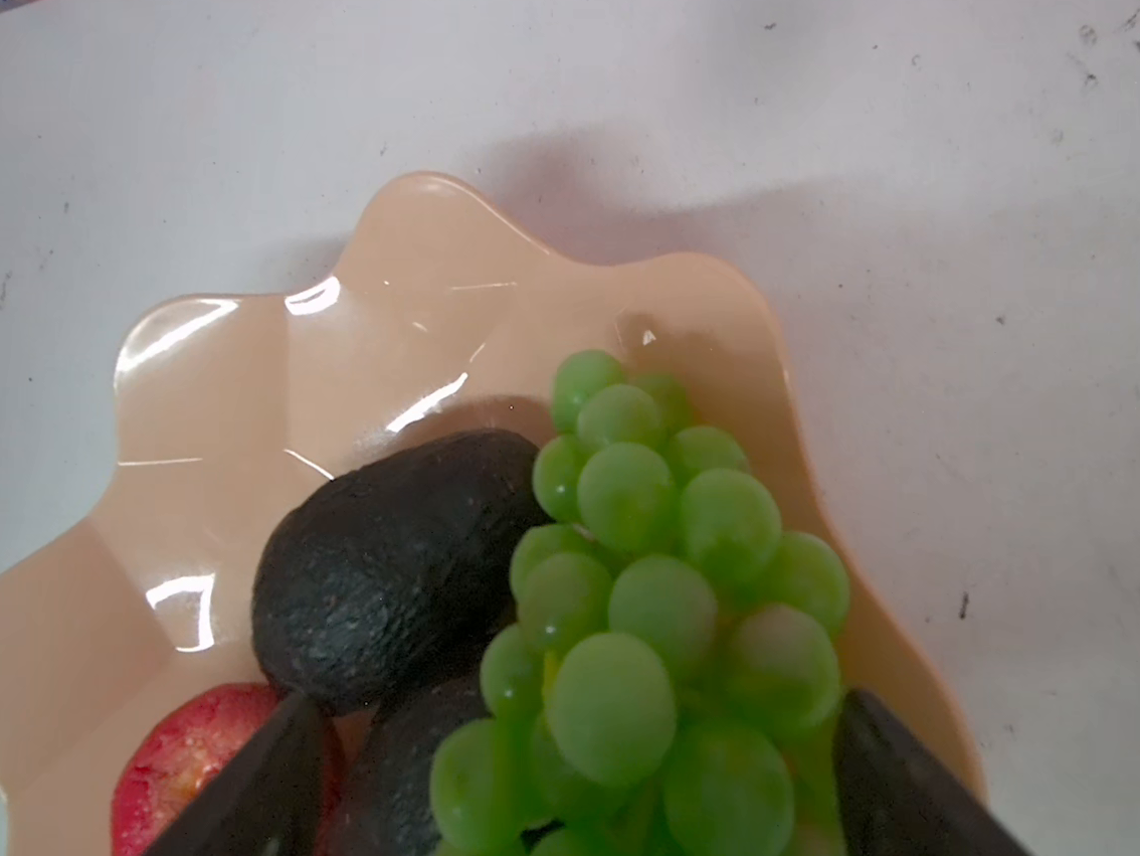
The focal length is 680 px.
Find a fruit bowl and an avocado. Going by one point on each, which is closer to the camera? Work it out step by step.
Fruit bowl: pixel (266, 390), depth ≈ 22.7 cm
Avocado: pixel (380, 570), depth ≈ 17.4 cm
Depths: 17.4 < 22.7
Closer: avocado
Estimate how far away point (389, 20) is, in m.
0.333
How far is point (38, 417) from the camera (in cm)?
31.7
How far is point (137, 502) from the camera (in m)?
0.219
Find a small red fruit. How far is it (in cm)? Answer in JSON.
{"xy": [193, 742], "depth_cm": 17.2}
